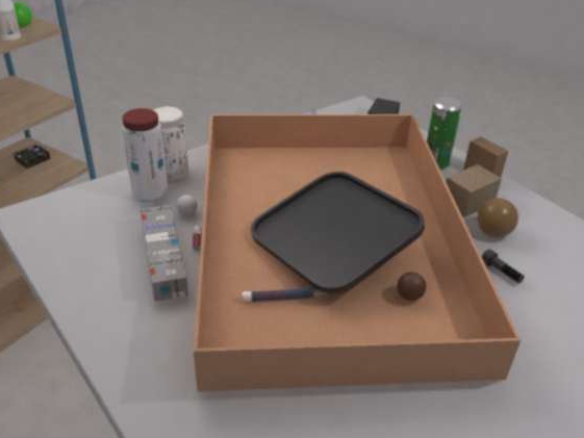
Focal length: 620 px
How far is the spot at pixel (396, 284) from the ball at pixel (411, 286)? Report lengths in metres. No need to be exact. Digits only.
0.06

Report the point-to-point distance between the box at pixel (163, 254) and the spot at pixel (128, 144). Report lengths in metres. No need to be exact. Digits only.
0.22

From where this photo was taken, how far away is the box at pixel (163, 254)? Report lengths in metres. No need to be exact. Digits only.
0.93

